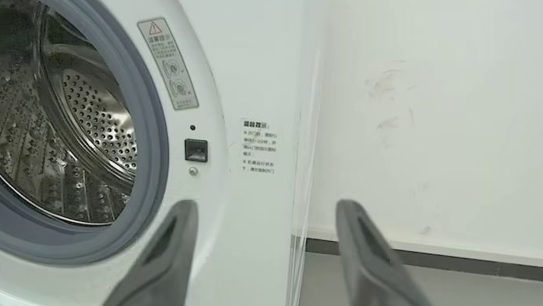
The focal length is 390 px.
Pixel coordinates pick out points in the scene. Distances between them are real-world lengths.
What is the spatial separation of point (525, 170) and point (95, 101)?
96.7 centimetres

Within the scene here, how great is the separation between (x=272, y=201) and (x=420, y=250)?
771 millimetres

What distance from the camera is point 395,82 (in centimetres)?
90.9

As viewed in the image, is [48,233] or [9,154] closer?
[48,233]

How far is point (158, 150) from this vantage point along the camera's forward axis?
1.268ft

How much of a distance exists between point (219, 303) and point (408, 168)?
678mm

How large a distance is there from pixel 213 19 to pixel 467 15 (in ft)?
2.336

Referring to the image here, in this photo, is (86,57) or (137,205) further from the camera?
(86,57)

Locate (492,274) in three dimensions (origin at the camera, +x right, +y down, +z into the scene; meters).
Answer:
(0.575, 0.316, 1.001)

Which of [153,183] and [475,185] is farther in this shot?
[475,185]

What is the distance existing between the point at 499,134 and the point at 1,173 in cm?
97.4

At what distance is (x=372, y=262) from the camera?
0.292 ft

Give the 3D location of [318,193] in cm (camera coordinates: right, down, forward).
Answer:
(12.1, 10.7, 102.1)

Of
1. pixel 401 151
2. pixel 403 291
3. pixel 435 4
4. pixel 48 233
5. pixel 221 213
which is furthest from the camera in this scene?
pixel 401 151

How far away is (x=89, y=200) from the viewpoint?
2.541 feet

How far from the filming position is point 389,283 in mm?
83

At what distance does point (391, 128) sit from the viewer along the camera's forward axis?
93.9cm

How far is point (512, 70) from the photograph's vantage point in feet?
2.811

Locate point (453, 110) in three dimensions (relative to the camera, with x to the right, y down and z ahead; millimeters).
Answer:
(409, -94, 902)

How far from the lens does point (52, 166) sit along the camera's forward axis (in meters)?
0.769

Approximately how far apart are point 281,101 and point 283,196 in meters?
0.088

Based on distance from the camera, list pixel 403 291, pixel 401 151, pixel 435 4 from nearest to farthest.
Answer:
pixel 403 291 → pixel 435 4 → pixel 401 151

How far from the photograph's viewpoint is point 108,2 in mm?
350
